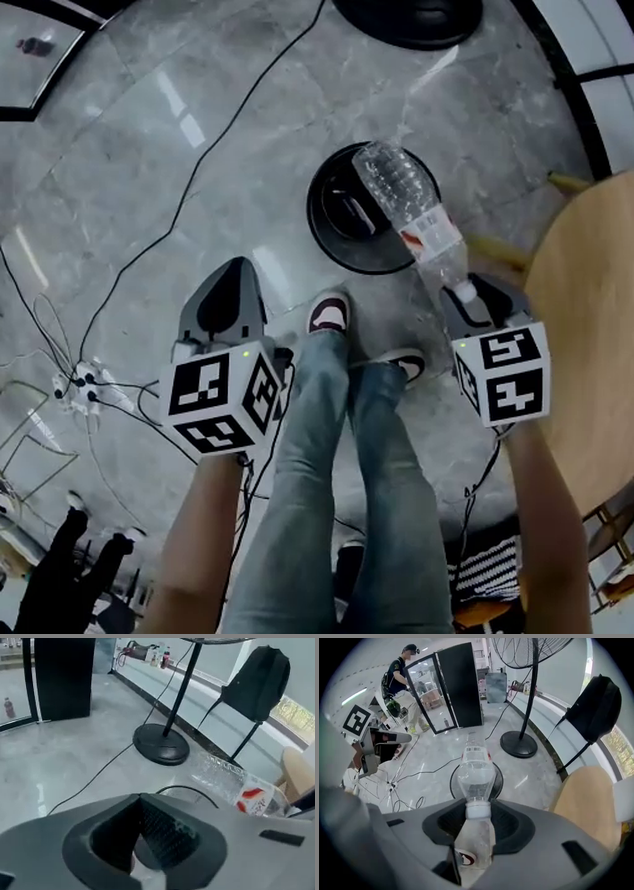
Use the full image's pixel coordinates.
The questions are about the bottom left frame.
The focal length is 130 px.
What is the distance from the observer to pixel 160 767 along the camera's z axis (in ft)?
2.640

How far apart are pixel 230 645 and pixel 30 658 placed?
133.6 cm

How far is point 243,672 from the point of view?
0.657 meters

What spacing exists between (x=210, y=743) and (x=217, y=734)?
10.0 cm

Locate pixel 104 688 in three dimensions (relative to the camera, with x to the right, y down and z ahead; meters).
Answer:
(-0.607, -0.871, 1.334)

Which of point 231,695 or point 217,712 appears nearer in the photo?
point 231,695

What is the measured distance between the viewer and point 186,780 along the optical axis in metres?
0.797

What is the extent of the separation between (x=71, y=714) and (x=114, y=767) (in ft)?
1.685

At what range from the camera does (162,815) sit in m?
0.089

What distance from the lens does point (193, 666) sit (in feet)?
1.870

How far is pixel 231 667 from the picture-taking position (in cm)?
81.3

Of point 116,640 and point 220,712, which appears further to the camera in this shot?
point 116,640

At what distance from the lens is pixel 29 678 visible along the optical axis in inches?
17.16

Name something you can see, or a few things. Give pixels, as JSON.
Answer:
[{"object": "bottle", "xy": [240, 787]}]

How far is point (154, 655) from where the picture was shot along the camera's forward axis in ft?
3.518

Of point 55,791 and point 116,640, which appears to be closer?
point 55,791

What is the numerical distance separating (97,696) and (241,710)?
4.116ft

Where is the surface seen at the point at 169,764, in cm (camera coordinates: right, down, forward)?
(7.2, 0.4, 82.6)
